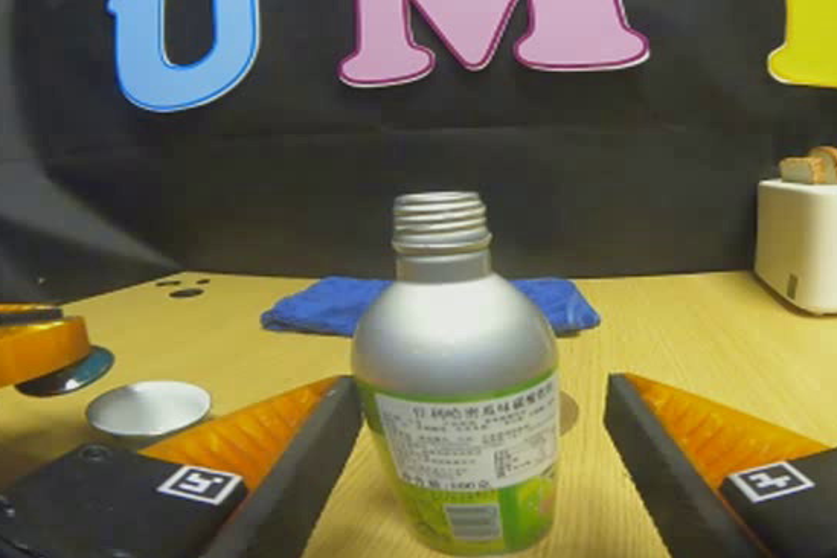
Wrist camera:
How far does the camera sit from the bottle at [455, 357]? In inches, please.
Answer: 5.6
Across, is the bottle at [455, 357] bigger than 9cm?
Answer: No.
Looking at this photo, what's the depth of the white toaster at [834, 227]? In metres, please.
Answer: 0.384
